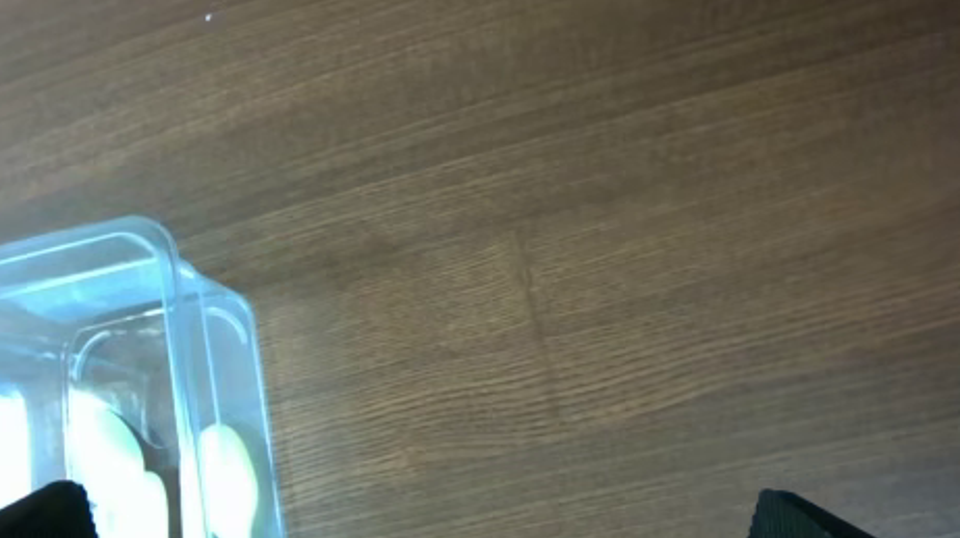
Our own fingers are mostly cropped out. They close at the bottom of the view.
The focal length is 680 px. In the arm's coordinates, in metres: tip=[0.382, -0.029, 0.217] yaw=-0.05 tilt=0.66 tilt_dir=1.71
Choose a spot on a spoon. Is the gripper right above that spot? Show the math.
Spoon: at (225, 458)
Where the gripper would land: (493, 452)
Gap right in the image ≈ -0.133 m
Gap up in the image ≈ -0.005 m
Image right, in the arm's axes = (cos(yaw), sin(yaw)) = (cos(-0.05), sin(-0.05)) = (0.999, -0.050)
Image up, in the arm's axes = (-sin(yaw), cos(yaw)) = (0.050, 0.999)
Move = gap right × image right + gap up × image up = -0.133 × (0.999, -0.050) + (-0.005) × (0.050, 0.999) = (-0.133, 0.002) m
New position = tip + move = (0.382, -0.029) + (-0.133, 0.002) = (0.249, -0.027) m
Length of the move = √((-0.133)² + 0.002²) = 0.133 m
Lined up (within 0.02 m)? 0.133 ≥ 0.02, so no
